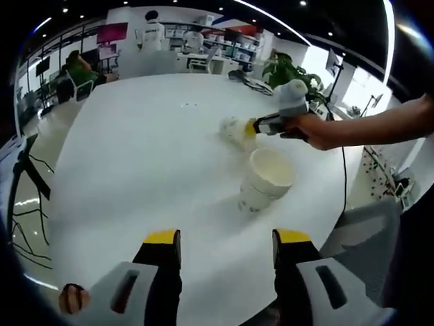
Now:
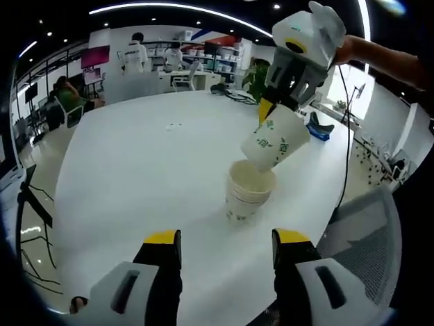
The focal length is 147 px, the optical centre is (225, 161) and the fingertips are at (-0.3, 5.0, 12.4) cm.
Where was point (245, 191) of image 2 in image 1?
[265, 182]
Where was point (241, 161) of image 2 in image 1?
[261, 150]
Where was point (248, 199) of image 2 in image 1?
[266, 191]
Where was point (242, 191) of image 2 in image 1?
[262, 182]
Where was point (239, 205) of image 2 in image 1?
[255, 196]
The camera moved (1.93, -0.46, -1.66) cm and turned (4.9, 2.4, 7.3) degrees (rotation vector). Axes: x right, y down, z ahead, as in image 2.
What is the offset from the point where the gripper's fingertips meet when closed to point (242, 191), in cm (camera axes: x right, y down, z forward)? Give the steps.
Match in image 1: (262, 182)
Lens distortion: small
Corrected for the turn = (262, 182) rotated by (-4.9, -2.4, -7.3) degrees = (259, 190)
Shift in x = 259 - 242 = 17 px
Pixels from centre = 259 - 225 = 34 px
Depth = (focal length * move right - pixels from centre * move ahead) / shift = (147 * 1.93 - 34 * (-1.66)) / 17 = (283.71 - (-56.44)) / 17 = 340.15 / 17 = 20.0 cm
Right of the camera = (x - centre x) * depth / focal length = (242 - 225) * 20.0 / 147 = 2.3 cm
Down from the camera = (y - centre y) * depth / focal length = (191 - 161) * 20.0 / 147 = 4.1 cm
Offset = (right, down, depth) - fingertips = (2.3, 4.1, 20.0) - (-0.3, 5.0, 12.4) = (2.6, -0.9, 7.6) cm
Would the fingertips close on that exact spot? no
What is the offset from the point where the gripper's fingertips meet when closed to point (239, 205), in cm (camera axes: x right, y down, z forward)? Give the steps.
Match in image 1: (255, 196)
Lens distortion: too large to triangulate
Depth by eye: about 21.4 cm
Right of the camera = (x - centre x) * depth / focal length = (239 - 225) * 21.4 / 147 = 2.0 cm
Down from the camera = (y - centre y) * depth / focal length = (205 - 161) * 21.4 / 147 = 6.4 cm
Offset = (right, down, depth) - fingertips = (2.0, 6.4, 21.4) - (-0.3, 5.0, 12.4) = (2.3, 1.4, 9.0) cm
Would the fingertips close on that exact spot? no
